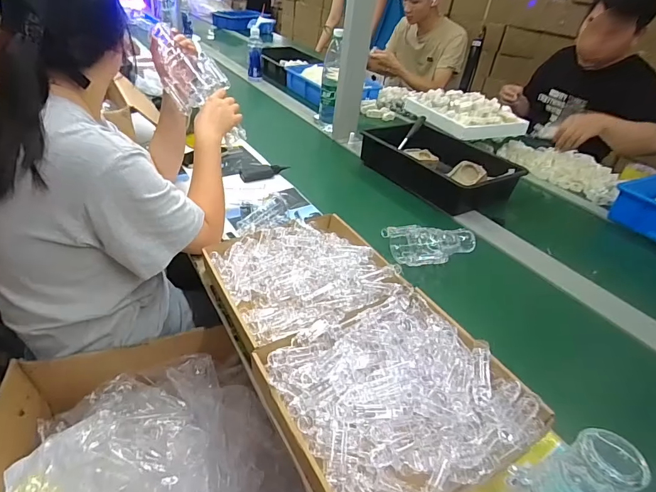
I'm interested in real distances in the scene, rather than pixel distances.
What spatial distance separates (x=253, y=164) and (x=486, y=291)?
722 mm

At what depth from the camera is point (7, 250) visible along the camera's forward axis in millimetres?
588

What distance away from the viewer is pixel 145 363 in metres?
0.783

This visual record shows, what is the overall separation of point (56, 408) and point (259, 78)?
161.5 centimetres

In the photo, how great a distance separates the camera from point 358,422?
1.666 feet

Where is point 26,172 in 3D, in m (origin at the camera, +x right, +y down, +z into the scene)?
(-0.443, -0.108, 0.537)

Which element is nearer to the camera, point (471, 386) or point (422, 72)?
point (471, 386)

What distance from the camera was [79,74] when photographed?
1.996 feet

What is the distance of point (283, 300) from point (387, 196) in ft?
1.908

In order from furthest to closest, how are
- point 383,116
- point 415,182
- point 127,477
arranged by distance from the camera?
point 383,116
point 415,182
point 127,477

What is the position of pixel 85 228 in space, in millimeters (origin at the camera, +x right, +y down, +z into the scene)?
(-388, -28, 593)

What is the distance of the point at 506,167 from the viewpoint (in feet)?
3.598

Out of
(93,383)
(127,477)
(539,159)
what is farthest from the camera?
(539,159)

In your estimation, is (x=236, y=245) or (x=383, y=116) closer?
(x=236, y=245)

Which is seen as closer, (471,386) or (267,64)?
(471,386)

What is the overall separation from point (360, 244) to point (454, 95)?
0.826m

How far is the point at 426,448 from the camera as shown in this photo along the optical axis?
488mm

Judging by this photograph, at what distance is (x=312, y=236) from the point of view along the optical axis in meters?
0.763

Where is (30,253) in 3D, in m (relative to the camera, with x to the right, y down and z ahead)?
(-0.484, 0.012, 0.596)

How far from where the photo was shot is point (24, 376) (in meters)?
0.679

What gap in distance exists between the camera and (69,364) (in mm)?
719

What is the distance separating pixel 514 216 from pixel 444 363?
1099mm

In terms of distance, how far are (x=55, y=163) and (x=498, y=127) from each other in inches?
47.94
